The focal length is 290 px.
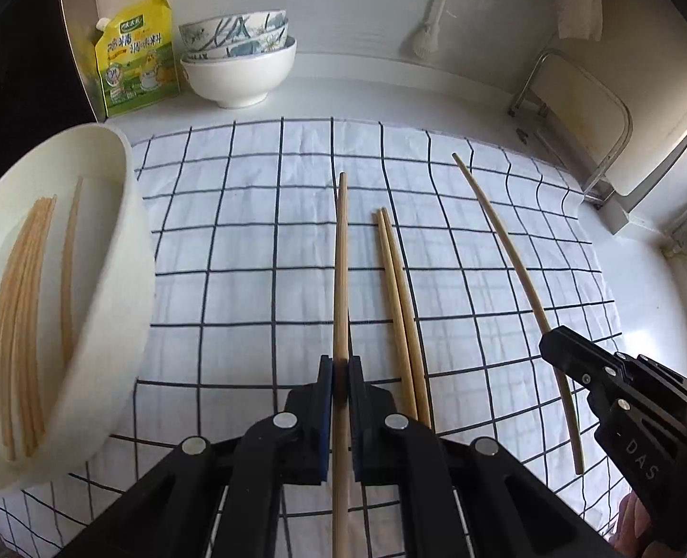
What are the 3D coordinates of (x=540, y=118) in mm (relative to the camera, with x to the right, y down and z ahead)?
(355, -293, 377)

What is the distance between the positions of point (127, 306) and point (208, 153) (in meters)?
0.176

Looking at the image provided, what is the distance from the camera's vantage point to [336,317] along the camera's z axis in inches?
5.32

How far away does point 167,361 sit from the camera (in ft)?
0.499

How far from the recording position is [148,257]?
149 millimetres

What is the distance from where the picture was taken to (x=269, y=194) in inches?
8.72

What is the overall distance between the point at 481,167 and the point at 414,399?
0.235 m

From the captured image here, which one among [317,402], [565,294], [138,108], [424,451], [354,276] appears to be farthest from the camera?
[138,108]

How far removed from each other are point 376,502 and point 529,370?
145mm

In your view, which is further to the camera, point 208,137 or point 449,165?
point 449,165

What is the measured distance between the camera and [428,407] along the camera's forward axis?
0.526 feet

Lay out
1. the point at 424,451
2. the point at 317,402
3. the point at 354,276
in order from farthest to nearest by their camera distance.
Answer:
the point at 354,276, the point at 317,402, the point at 424,451

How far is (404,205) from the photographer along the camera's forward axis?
236mm

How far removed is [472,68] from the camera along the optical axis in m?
0.337

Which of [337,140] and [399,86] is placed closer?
[337,140]

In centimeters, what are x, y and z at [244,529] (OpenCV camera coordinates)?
(-1.9, 4.7, 3.7)

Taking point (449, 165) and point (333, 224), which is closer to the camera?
point (333, 224)

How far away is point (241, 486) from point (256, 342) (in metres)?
0.122

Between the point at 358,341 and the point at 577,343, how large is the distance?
13.0 centimetres

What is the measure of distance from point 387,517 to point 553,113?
61.6 cm

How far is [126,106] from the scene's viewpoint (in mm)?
276

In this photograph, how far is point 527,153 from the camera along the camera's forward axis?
1.105 feet

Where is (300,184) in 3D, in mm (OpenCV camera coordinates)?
(-35, -78, 230)
